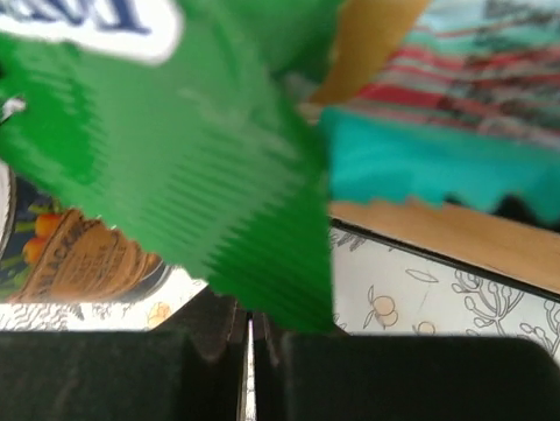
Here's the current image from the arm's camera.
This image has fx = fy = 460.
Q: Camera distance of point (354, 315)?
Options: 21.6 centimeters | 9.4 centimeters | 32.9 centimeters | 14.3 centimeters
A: 21.6 centimeters
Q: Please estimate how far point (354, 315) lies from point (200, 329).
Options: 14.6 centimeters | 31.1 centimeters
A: 14.6 centimeters
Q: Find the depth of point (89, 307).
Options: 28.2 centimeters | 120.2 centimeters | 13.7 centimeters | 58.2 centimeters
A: 28.2 centimeters
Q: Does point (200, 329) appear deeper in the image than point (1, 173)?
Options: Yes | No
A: No
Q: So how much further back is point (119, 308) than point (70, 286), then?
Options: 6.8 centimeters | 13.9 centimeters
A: 6.8 centimeters
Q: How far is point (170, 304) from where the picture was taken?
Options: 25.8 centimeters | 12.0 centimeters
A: 25.8 centimeters
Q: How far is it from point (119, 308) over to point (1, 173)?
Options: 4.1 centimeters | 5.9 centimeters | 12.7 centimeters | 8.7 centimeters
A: 12.7 centimeters
